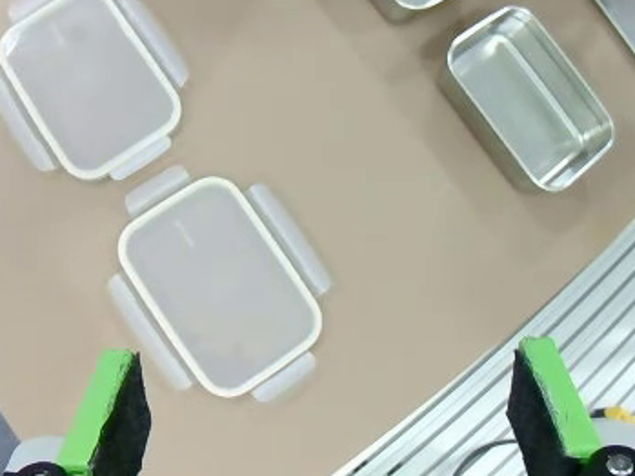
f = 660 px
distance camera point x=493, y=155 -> 66.5 centimeters
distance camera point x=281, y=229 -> 62.0 centimeters
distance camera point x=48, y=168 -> 58.3 centimeters
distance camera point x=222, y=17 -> 64.2 centimeters
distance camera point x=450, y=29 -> 68.8 centimeters
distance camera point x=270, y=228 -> 62.0 centimeters
